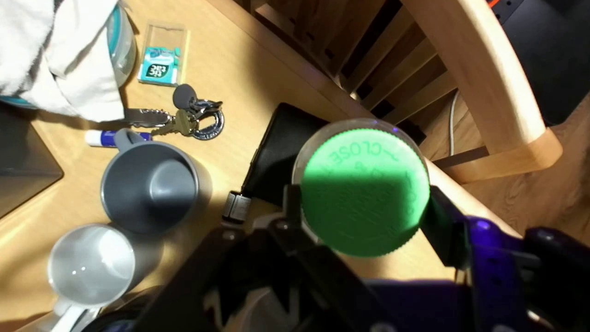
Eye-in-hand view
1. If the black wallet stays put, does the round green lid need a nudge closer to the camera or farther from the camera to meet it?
farther
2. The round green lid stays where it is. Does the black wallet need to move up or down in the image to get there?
down
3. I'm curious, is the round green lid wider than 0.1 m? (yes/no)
no
